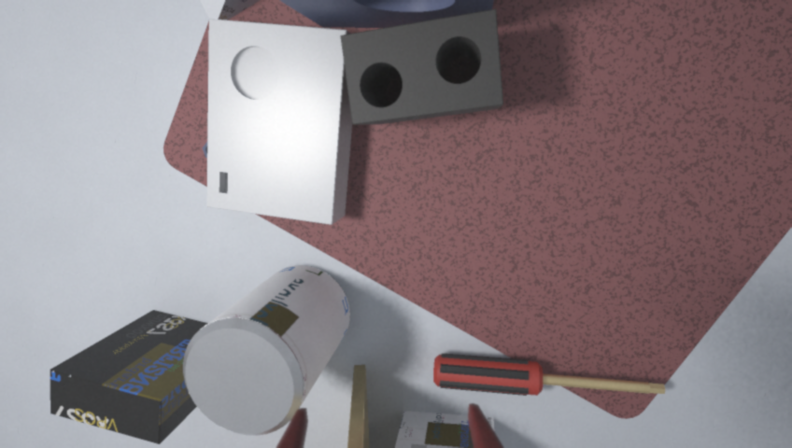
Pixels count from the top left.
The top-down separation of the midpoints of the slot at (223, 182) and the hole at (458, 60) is 17.7 cm.
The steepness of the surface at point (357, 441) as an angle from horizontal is 90°.
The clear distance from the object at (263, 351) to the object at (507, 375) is 7.0 cm.
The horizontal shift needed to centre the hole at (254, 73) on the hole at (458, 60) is 13.3 cm.
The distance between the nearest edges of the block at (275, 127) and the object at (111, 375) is 10.8 cm.
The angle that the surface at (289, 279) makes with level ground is 90°.
